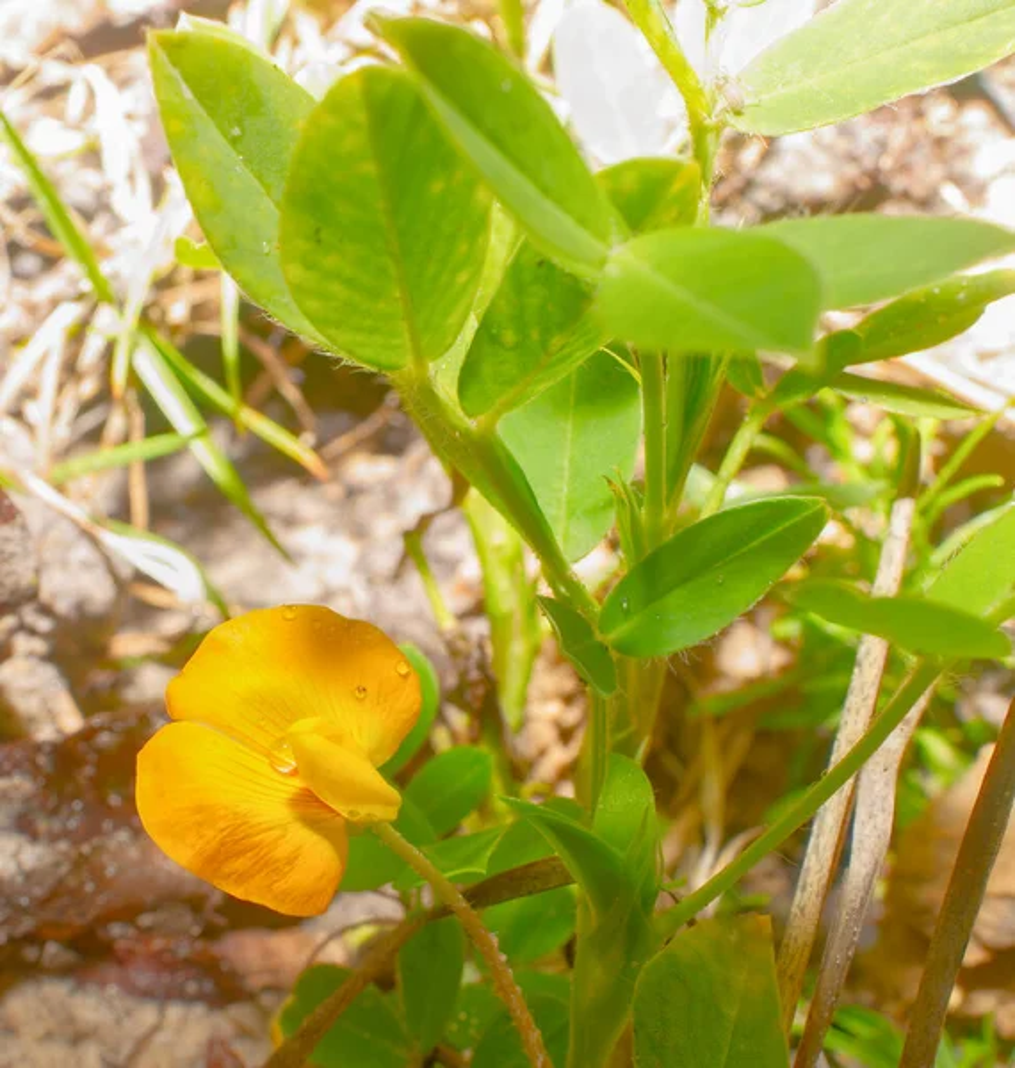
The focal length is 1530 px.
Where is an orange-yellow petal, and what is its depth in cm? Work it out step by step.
Position in the image: (300, 680)
Endpoints: (182, 671), (419, 687)
Apparent size = √((419 - 182)² + (687 - 671)²) = 238 px
True size ≈ 1.5 cm
Depth = focal length × true size / apparent size = 1530 × 1.5 / 238 = 9.6 cm
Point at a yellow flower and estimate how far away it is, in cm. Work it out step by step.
Position in the image: (276, 752)
Endpoints: (212, 883), (348, 620)
Apparent size = √((348 - 212)² + (883 - 620)²) = 296 px
True size ≈ 1.8 cm
Depth = focal length × true size / apparent size = 1530 × 1.8 / 296 = 9.3 cm
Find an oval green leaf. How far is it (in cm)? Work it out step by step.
Position in the image: (234, 152)
Endpoints: (198, 31), (294, 330)
Apparent size = √((294 - 198)² + (330 - 31)²) = 314 px
True size ≈ 1.8 cm
Depth = focal length × true size / apparent size = 1530 × 1.8 / 314 = 8.8 cm
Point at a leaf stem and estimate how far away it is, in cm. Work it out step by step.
Position in the image: (811, 796)
Endpoints: (668, 931), (942, 664)
Apparent size = √((942 - 668)² + (931 - 664)²) = 383 px
True size ≈ 2.3 cm
Depth = focal length × true size / apparent size = 1530 × 2.3 / 383 = 9.2 cm
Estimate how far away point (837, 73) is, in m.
0.093
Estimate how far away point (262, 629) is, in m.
0.096
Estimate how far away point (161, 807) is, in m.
0.092
